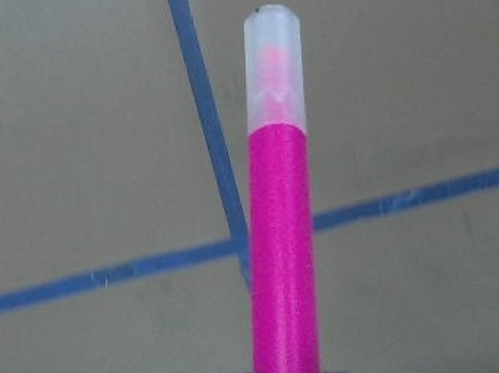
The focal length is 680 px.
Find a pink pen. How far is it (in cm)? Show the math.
Pixel: (281, 215)
Opposite edges: (252, 267), (312, 263)
Apparent size = sqrt((312 - 252)^2 + (267 - 263)^2) = 60 px
Actual size ≈ 1.4 cm
Depth = focal length * actual size / apparent size = 680 * 1.4 / 60 = 15.9 cm
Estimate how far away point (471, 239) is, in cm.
36.7
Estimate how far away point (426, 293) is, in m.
0.373
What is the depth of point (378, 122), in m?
0.357
